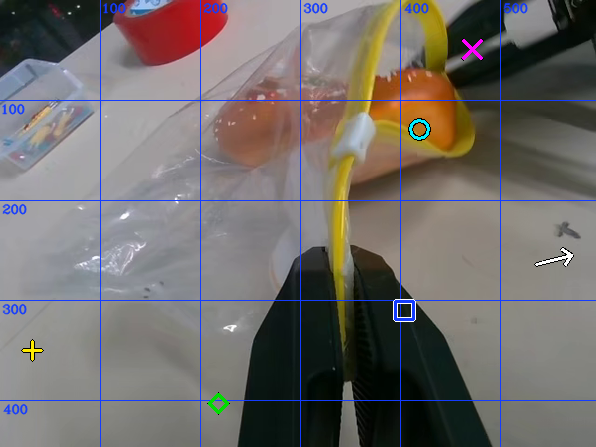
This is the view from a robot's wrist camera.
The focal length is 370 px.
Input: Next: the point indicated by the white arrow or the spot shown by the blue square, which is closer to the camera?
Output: The spot shown by the blue square
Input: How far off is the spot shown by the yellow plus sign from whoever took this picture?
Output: Approximately 0.193m
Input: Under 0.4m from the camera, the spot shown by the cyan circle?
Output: Yes
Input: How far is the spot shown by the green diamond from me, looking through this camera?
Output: Approximately 0.141m
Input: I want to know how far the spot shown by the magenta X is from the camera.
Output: Approximately 0.179m
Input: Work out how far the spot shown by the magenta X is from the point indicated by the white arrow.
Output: Approximately 0.109m
